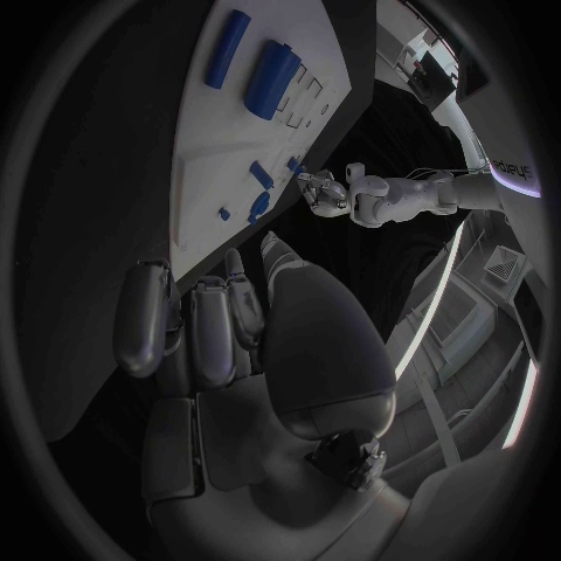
1. So how far away from us is point [265, 173] in this picture in centimetres? Use a full sentence.
The distance between the lens and point [265, 173] is 20.5 cm.
2. what is distance between point [219, 217] and point [359, 258]
In centimetres, please. Use a full sentence.
The vector from point [219, 217] to point [359, 258] has a length of 91.9 cm.
3. Estimate the distance that separates point [257, 201] and point [258, 143]. In centimetres, please. Use a full sentence.
The distance of point [257, 201] from point [258, 143] is about 15.4 cm.
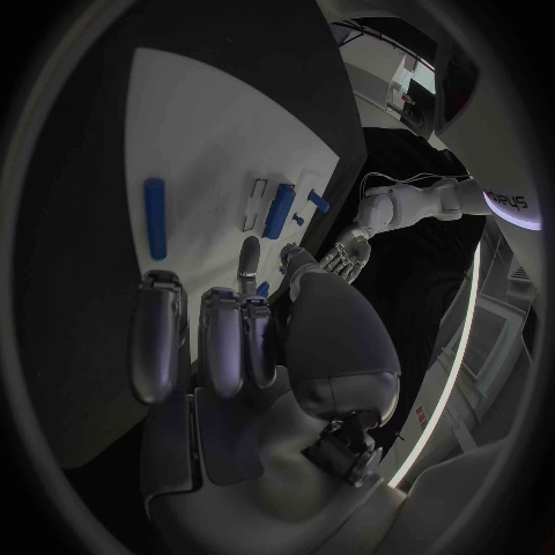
4. So how far away from us is point [271, 134] in this picture in centimetres? Use a full sentence.
The distance between the lens and point [271, 134] is 13.7 cm.
5. what is distance between point [230, 185] and point [190, 194]
In centimetres, please. Use a full sentence.
The vector from point [230, 185] to point [190, 194] has a length of 4.2 cm.
6. Estimate the distance that separates point [224, 257] and point [271, 134]. In centimetres, please. Use a full sentence.
The distance of point [224, 257] from point [271, 134] is about 12.8 cm.
